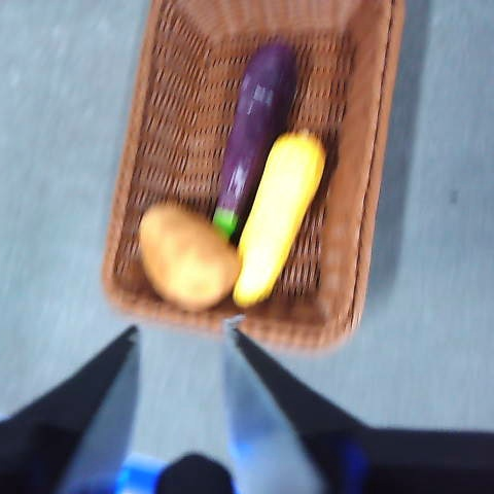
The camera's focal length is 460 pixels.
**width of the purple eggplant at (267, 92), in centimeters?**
3.2

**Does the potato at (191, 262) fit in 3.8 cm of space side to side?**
no

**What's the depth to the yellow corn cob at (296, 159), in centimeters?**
33.0

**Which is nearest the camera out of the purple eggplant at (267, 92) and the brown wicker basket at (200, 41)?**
purple eggplant

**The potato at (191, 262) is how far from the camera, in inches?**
12.5

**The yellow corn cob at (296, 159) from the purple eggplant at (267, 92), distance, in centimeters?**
5.7

